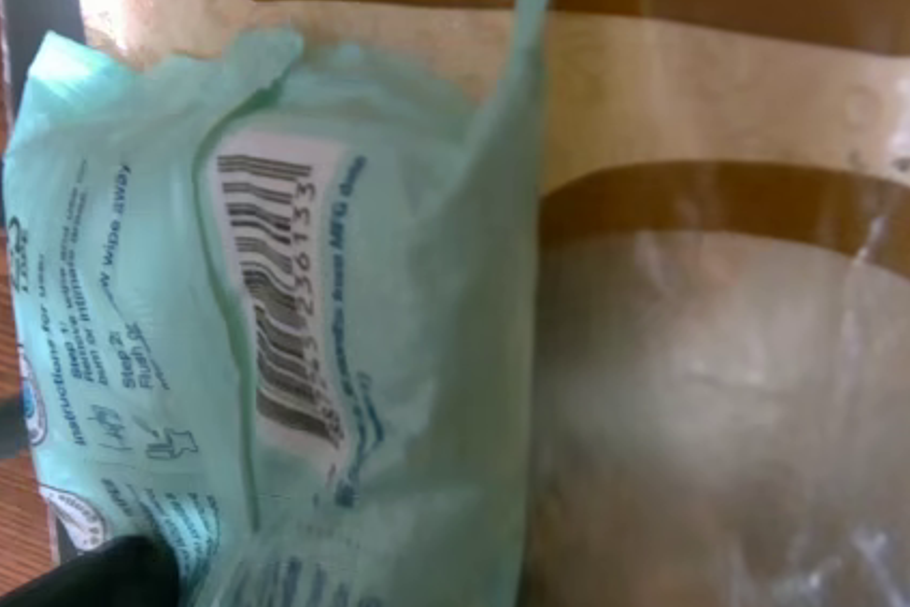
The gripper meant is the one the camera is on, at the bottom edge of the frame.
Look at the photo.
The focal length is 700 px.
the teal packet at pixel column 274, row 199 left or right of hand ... left
